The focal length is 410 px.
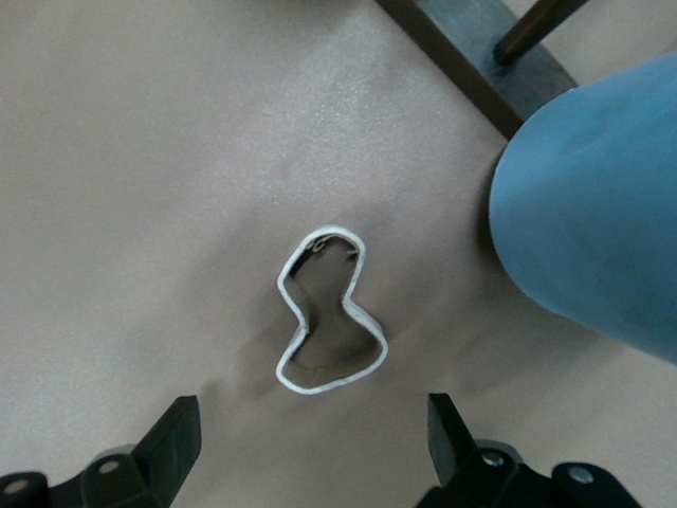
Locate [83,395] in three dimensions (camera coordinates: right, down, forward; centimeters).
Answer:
(-10.4, 5.6, 16.3)

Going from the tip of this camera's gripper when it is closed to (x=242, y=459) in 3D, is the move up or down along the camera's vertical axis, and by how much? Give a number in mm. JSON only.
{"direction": "down", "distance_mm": 23}

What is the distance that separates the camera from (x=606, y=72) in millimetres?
144

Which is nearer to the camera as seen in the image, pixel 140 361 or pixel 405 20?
pixel 405 20

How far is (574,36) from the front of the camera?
143mm

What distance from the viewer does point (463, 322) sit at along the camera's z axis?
0.16m

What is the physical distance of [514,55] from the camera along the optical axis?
0.392ft

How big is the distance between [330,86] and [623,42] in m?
0.10

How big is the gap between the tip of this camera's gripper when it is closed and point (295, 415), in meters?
0.008

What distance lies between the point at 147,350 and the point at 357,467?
0.315ft

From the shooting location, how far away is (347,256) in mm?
156

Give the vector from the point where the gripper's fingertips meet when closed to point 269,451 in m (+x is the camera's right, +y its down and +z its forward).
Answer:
(-0.018, 0.020, 0.001)

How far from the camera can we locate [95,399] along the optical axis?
163 mm

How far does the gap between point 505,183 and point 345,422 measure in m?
0.11

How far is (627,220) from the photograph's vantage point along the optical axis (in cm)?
7.5

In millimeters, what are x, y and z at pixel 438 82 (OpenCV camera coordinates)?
(35, -63, 148)

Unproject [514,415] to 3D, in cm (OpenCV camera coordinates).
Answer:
(6.9, 6.4, 16.2)

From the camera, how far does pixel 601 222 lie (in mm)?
83

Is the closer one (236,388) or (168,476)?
(168,476)

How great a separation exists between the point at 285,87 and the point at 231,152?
0.102 ft

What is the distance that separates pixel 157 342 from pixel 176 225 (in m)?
0.05

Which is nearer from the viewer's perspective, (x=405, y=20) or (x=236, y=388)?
(x=405, y=20)

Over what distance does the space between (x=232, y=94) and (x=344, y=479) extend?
0.16 m

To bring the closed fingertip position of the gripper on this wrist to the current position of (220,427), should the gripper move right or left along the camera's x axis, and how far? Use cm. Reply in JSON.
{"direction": "left", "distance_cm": 3.8}

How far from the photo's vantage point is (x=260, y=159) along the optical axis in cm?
15.2
